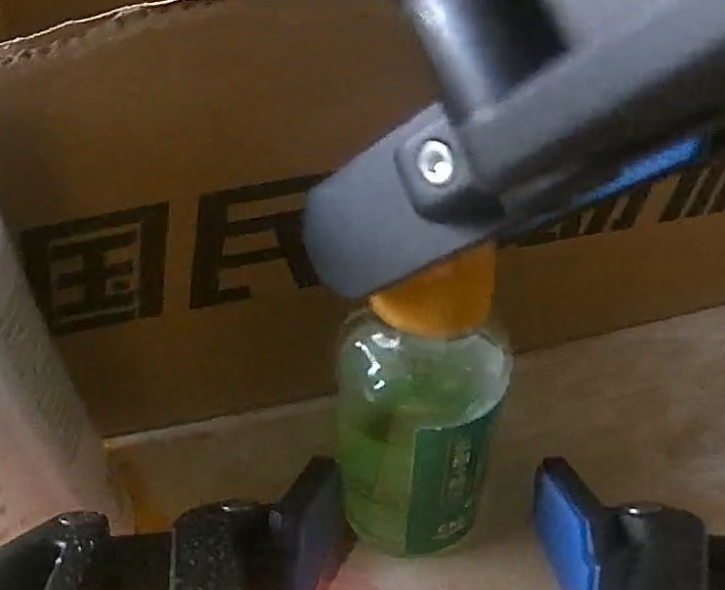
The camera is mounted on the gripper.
Need depth of the point at (x=371, y=339) from the camera. Report lengths in cm. Answer: approximately 12.8 centimetres
Work out how far the point at (x=550, y=321) is from the camera's viewpoint. Report lengths in cm. Answer: approximately 20.0 centimetres
In the actual world, the point at (x=100, y=446) is how far from the point at (x=550, y=321)? Report lengths in cm. Answer: approximately 12.4 centimetres
Which one is deeper in the image, the point at (x=30, y=207) or the point at (x=602, y=344)? Answer: the point at (x=602, y=344)
The point at (x=652, y=354) and the point at (x=100, y=446): which is further from the camera? Answer: the point at (x=652, y=354)
